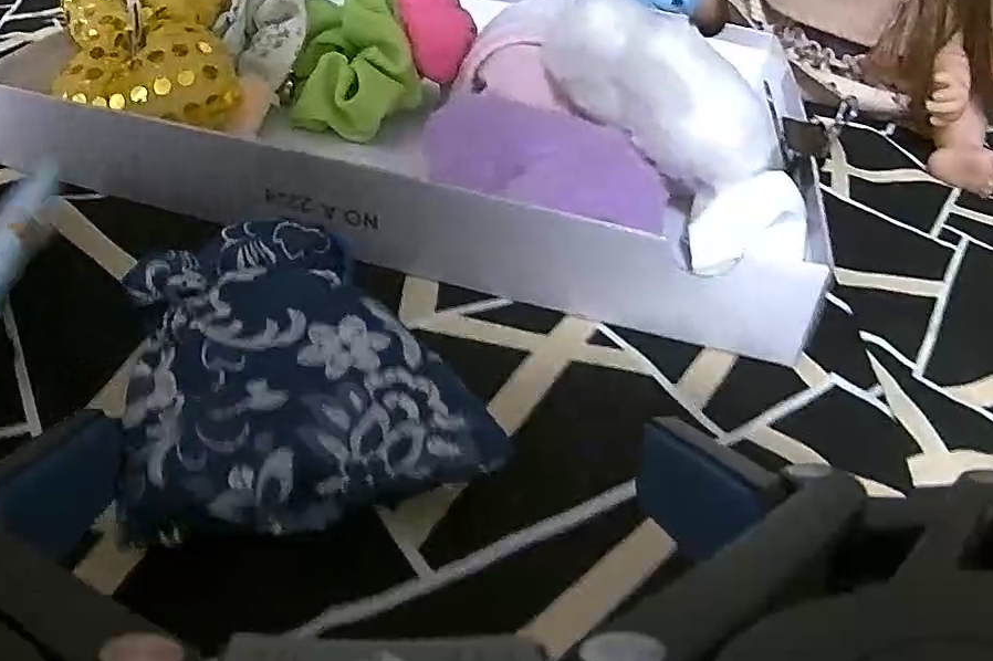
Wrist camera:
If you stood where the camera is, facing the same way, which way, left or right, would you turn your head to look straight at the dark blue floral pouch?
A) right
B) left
B
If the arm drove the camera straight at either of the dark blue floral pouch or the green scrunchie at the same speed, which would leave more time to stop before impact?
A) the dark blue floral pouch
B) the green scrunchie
B
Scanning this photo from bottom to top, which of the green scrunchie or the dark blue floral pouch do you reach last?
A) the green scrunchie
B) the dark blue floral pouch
A
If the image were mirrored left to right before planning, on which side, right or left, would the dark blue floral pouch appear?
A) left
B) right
B
